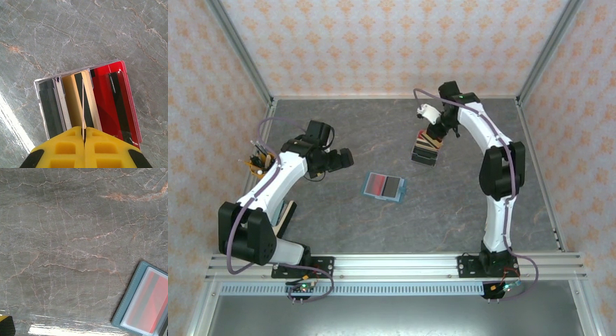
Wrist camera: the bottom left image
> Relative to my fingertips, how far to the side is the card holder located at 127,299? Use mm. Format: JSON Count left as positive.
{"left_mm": -53}
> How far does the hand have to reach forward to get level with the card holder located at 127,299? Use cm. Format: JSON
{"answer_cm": 11.9}
